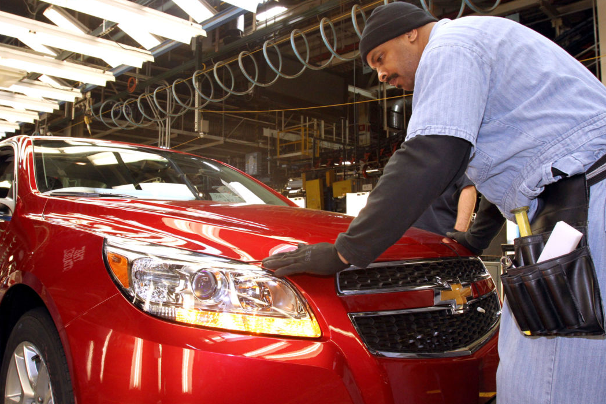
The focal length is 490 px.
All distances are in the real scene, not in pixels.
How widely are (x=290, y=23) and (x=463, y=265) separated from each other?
15.9 ft

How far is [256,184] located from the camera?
290cm

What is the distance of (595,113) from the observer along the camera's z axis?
1.10m

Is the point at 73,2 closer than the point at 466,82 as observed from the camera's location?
No

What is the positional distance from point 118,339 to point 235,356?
313 mm

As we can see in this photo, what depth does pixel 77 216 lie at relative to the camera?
164 centimetres

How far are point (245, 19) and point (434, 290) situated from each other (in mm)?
7223

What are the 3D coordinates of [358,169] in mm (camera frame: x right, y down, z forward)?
(1187, -700, 10585)

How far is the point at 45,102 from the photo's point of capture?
811 cm

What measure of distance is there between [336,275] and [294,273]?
12 centimetres

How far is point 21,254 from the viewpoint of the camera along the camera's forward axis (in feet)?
5.53

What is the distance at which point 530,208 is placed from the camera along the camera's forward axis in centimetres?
118

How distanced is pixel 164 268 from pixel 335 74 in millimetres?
9662

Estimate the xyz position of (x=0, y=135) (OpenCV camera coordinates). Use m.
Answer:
(-6.72, -1.48, 10.88)

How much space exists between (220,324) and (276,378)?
0.60ft

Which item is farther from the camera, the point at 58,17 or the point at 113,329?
the point at 58,17

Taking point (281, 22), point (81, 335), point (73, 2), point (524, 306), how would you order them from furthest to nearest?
point (281, 22) > point (73, 2) > point (81, 335) > point (524, 306)

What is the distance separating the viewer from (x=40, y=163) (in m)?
2.18

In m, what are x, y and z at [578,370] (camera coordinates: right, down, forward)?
(0.58, 0.35, 1.04)

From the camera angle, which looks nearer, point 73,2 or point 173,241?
point 173,241

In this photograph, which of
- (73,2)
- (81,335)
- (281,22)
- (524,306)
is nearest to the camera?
(524,306)

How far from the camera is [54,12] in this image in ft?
17.3

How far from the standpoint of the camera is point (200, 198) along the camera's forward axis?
2357 mm
